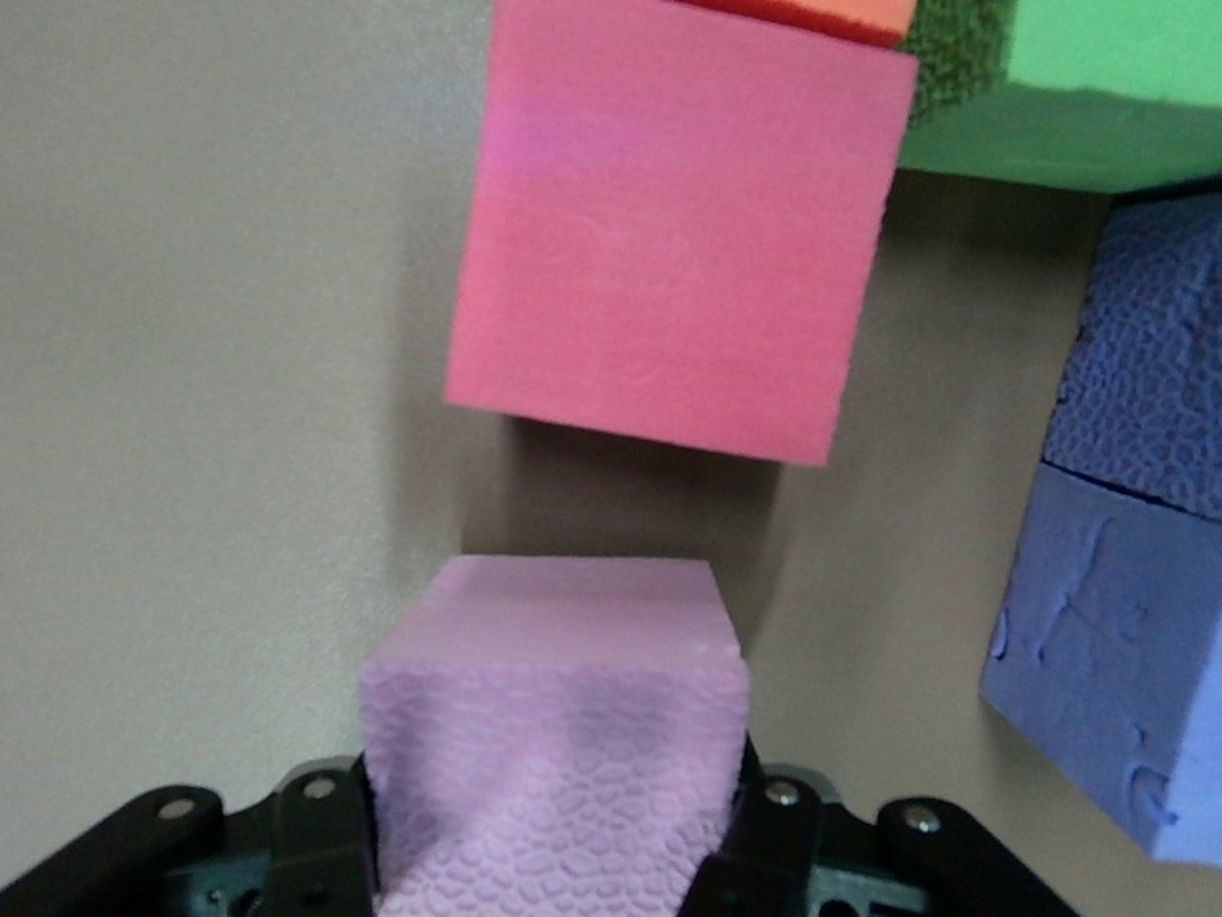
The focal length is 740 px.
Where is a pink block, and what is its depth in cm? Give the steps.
Position in the image: (690, 161)
Opposite edges: (478, 188), (871, 257)
Span in the image = sqrt((871 - 478)^2 + (257 - 188)^2) = 399 px
Actual span ≈ 5.7 cm
Depth = focal length * actual span / span in the image = 740 * 5.7 / 399 = 10.6 cm
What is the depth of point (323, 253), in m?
0.158
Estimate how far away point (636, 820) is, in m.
0.114
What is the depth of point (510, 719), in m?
0.112
